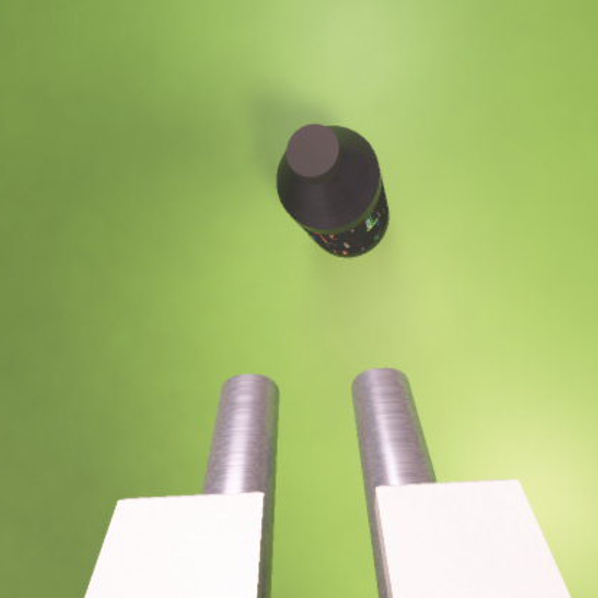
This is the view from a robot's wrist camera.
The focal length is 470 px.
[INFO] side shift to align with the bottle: right 17 mm
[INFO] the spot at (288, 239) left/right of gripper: left
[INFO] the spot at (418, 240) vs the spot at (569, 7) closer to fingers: the spot at (418, 240)
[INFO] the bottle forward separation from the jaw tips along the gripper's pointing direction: 193 mm
